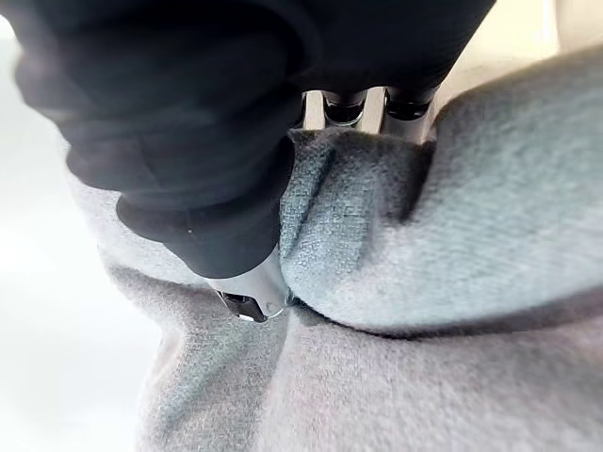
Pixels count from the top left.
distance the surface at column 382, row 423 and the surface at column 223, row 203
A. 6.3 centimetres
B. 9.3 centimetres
A.
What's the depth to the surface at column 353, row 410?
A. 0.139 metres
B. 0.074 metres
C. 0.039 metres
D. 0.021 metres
B.
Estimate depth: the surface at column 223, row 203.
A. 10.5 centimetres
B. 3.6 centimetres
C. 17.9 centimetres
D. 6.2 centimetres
D.
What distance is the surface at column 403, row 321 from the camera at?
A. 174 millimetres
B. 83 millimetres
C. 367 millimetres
B.
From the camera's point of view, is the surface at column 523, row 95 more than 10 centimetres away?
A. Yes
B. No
B.
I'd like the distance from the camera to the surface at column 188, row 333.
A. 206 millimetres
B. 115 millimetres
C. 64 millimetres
B.
